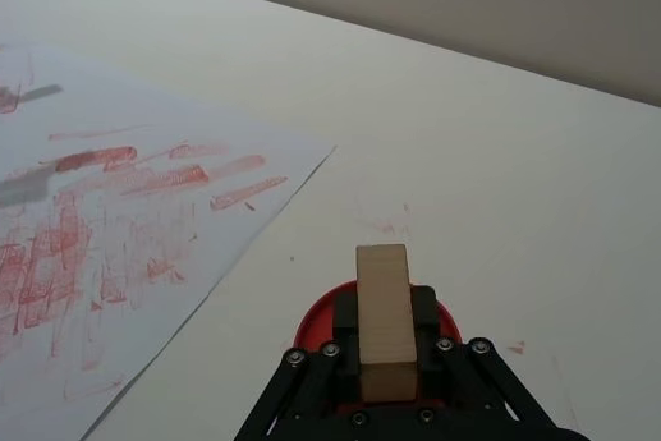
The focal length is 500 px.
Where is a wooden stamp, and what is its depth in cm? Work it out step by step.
Position in the image: (384, 321)
Opposite edges: (357, 325), (413, 322)
Apparent size = sqrt((413 - 357)**2 + (325 - 322)**2) = 56 px
Real size ~ 1.7 cm
Depth = focal length * real size / apparent size = 500 * 1.7 / 56 = 15.2 cm
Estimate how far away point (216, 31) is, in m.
0.394
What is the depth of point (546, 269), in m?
0.238
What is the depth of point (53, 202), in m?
0.254
